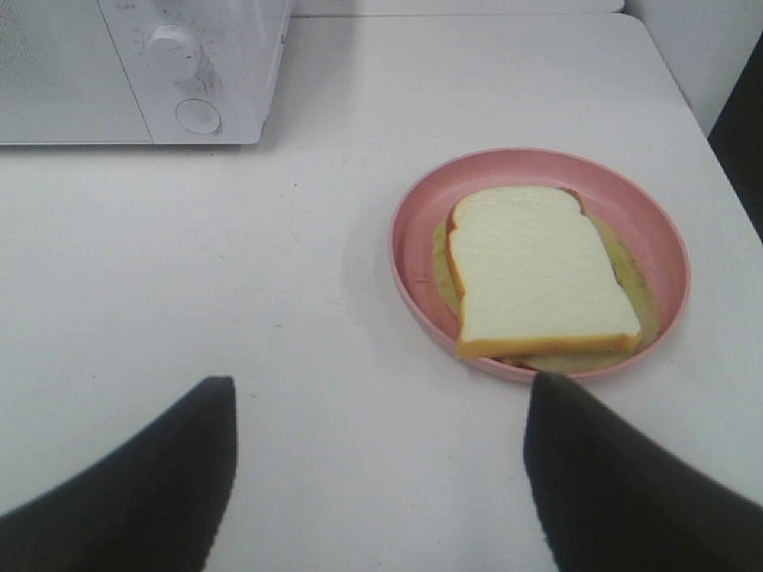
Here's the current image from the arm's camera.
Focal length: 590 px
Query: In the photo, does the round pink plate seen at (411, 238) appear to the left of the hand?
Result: no
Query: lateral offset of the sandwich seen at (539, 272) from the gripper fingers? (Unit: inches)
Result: 4.2 in to the right or so.
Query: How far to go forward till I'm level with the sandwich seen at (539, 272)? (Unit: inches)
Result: Something like 9.8 in.
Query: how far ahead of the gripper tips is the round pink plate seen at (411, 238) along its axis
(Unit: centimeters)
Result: Estimated 32.6 cm.
